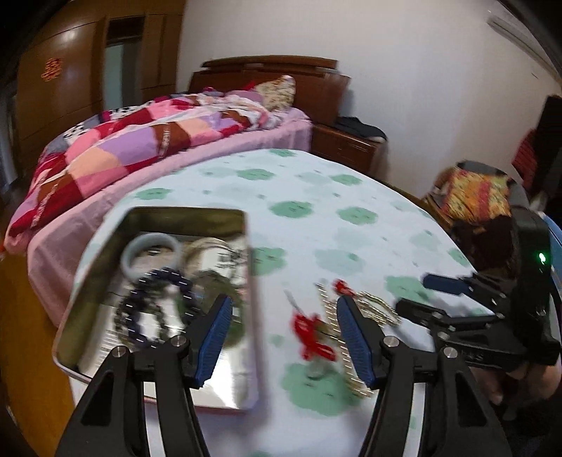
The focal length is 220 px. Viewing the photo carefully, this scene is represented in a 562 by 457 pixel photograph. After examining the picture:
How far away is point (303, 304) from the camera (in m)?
0.205

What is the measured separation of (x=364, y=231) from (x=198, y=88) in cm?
279.5

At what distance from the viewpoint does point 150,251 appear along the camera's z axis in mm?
221

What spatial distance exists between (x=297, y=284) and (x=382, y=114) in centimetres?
185.8

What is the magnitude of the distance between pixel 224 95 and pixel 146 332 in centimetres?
216.2

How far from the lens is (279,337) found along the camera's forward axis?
176 millimetres

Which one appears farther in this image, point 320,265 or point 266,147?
point 266,147

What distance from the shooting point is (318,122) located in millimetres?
1565

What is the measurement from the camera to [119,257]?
191 millimetres

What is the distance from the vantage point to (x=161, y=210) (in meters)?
0.220

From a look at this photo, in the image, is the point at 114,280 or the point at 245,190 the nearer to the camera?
the point at 114,280

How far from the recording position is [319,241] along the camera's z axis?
27.9 centimetres

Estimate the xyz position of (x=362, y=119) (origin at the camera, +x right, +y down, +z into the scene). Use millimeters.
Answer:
(688, -1074, 1579)

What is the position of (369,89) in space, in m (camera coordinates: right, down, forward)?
(0.724, -1.289, 1.381)

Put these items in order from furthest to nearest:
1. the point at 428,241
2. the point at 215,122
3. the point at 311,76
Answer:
1. the point at 311,76
2. the point at 215,122
3. the point at 428,241

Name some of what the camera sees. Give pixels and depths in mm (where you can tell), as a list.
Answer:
- counter [351,197]: 371 mm
- pale bangle [150,249]

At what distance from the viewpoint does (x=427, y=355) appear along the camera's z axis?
65mm

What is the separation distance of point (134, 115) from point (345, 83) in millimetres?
1522
